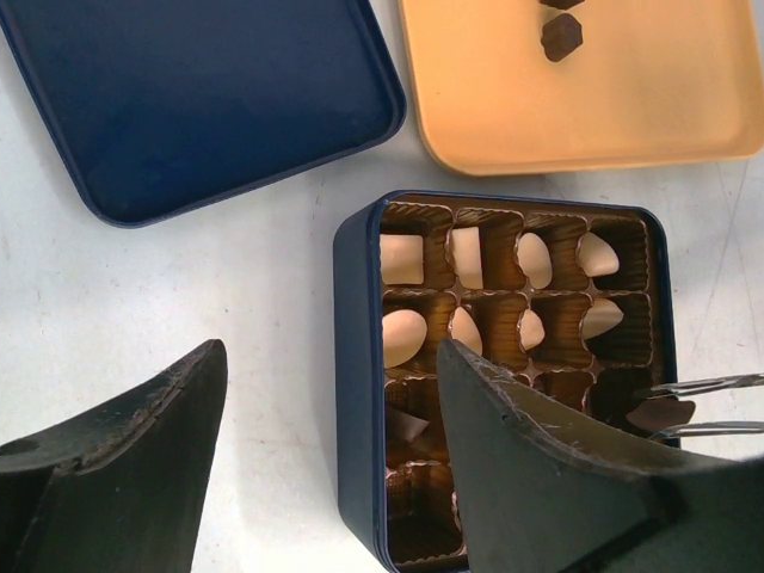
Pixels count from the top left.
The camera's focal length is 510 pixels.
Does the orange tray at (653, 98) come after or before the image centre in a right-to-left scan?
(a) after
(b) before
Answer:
b
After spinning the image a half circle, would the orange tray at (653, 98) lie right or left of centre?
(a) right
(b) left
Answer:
b
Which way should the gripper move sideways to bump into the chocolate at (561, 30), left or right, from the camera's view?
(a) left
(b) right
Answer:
b
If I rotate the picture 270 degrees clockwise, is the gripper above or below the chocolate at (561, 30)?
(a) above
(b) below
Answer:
b
